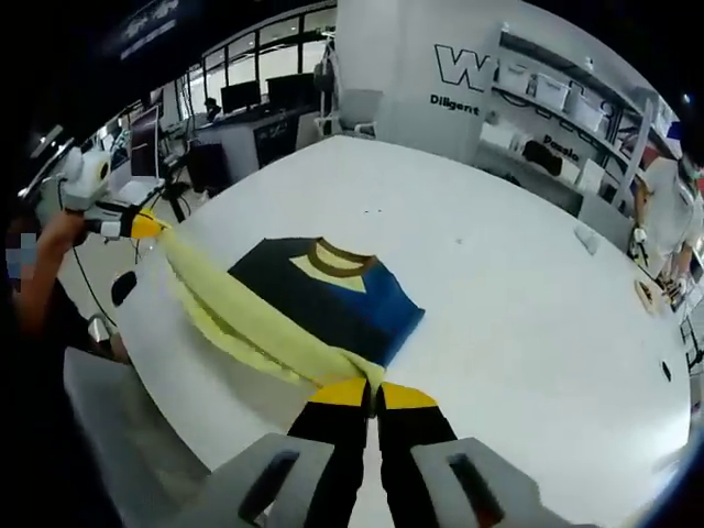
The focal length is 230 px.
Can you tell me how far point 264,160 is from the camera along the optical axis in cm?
192.9

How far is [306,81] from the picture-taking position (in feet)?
7.547

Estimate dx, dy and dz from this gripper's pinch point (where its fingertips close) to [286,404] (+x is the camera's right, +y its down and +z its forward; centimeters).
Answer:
(-11.3, 11.1, 12.9)

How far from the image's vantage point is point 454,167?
0.812 m

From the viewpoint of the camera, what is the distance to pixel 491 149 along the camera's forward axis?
154.8 centimetres

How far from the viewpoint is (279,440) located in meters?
0.057

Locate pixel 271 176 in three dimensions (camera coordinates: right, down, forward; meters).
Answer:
(-0.313, -0.331, 0.678)

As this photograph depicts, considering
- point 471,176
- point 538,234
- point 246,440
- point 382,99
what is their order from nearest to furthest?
point 246,440, point 538,234, point 471,176, point 382,99

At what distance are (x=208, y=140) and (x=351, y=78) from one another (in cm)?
168.4

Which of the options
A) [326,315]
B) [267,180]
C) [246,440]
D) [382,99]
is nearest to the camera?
[246,440]

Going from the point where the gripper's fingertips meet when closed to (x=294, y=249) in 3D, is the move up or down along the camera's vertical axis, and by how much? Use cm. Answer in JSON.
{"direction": "up", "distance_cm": 10.8}

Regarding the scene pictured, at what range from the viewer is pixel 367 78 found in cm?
174.7

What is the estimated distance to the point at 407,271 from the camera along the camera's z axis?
42.4 cm

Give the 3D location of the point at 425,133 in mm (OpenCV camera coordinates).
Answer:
(343, -815, 1119)

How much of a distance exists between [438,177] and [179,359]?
859mm

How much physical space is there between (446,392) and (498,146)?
1.960 m

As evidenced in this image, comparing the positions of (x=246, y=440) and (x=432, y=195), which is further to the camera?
(x=432, y=195)

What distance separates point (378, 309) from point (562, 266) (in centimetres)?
54.1

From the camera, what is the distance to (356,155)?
815 millimetres

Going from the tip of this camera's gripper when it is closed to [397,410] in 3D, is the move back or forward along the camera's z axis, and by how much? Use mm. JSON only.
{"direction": "back", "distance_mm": 46}

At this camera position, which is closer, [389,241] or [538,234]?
[389,241]

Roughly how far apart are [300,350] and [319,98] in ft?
9.124

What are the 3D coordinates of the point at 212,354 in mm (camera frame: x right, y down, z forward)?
(-236, 122, 289)

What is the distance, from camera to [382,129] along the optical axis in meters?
2.052

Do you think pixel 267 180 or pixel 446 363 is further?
pixel 267 180

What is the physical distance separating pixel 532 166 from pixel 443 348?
6.362 ft

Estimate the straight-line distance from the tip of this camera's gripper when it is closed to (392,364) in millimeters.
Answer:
193
